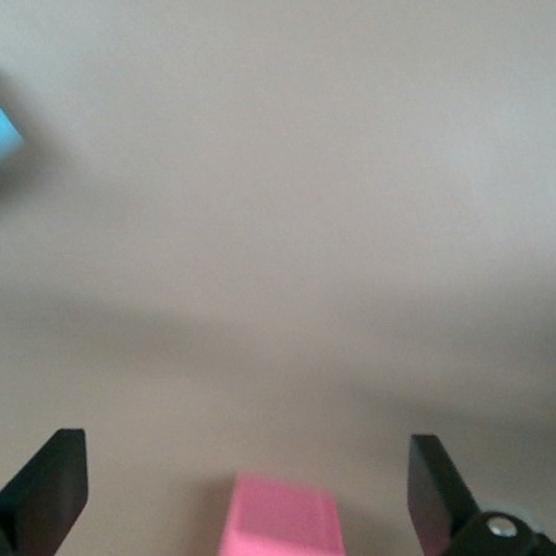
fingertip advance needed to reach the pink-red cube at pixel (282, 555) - 4.2 in.
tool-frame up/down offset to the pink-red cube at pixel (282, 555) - Down by 4.0 in.
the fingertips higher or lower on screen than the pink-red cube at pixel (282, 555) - Higher.
